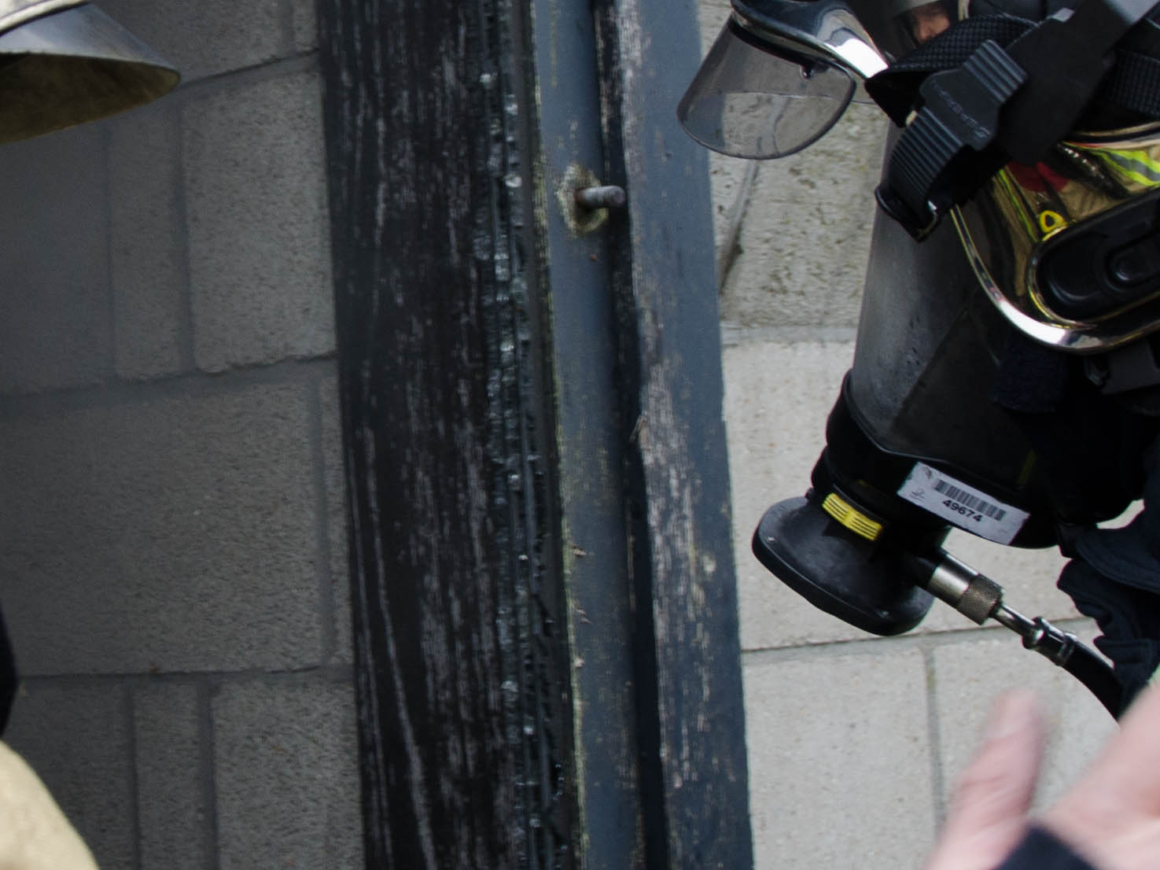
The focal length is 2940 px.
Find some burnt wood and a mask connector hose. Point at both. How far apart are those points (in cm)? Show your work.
Burnt wood: at (428, 187), depth: about 157.9 cm
Mask connector hose: at (1025, 631), depth: about 121.4 cm
Difference across the image: about 31.0 cm
Depth difference = 157.9 - 121.4 = 36.5 cm
Distance = sqrt(difference across the image^2 + depth difference^2) = sqrt(31.0^2 + 36.5^2) = 47.9 cm
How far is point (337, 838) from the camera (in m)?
1.635
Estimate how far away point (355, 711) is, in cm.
161.9
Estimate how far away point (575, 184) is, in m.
1.449
